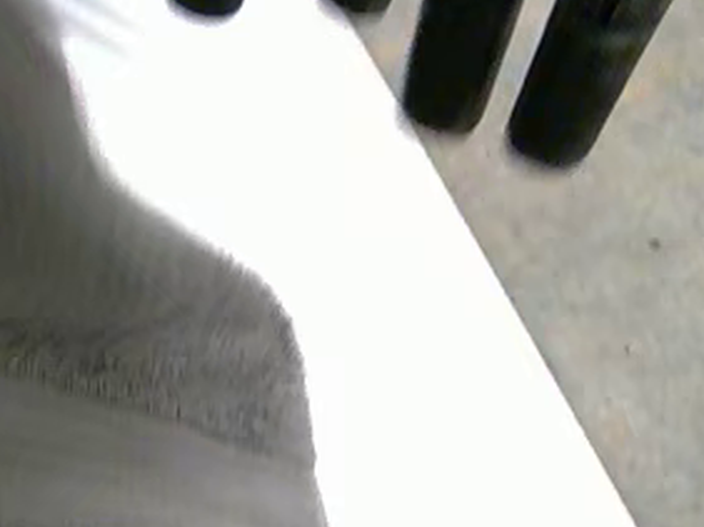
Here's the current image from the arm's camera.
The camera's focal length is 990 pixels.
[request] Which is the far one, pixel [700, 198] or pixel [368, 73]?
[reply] pixel [368, 73]
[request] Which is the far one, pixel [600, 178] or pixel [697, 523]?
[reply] pixel [600, 178]
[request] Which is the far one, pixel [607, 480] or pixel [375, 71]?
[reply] pixel [375, 71]
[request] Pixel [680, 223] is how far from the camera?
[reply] approx. 68.8 cm
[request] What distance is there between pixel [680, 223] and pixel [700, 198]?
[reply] approx. 1.9 cm
